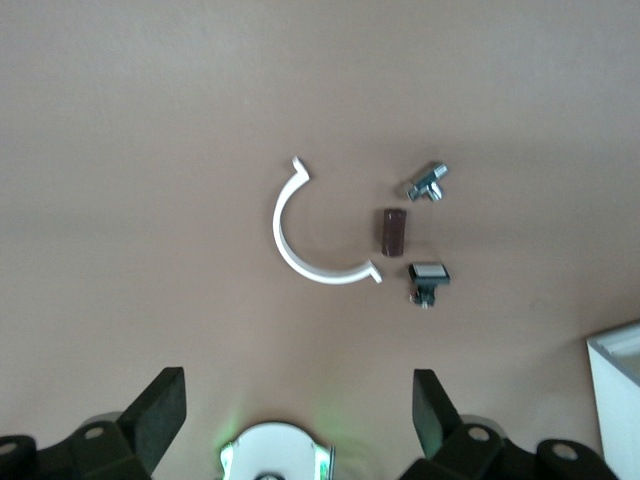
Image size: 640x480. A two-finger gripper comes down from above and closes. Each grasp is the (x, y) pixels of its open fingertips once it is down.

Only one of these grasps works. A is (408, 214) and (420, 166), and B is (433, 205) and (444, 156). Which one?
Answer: B

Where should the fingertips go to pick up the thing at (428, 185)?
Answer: [[415, 167], [441, 202]]

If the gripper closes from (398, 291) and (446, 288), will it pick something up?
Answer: Yes

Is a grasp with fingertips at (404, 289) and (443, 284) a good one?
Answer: Yes

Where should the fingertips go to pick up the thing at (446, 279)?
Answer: [[421, 310], [430, 256]]

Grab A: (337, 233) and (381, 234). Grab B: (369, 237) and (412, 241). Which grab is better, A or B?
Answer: B

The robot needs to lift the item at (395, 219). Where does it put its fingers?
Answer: [[374, 230], [409, 230]]

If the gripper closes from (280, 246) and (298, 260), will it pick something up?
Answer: No

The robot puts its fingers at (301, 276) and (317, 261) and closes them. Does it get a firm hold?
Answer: Yes

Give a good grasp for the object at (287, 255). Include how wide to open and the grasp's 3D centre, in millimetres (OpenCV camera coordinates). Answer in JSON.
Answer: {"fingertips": [[280, 259], [298, 247]], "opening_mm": 32, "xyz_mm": [-46, 13, 535]}

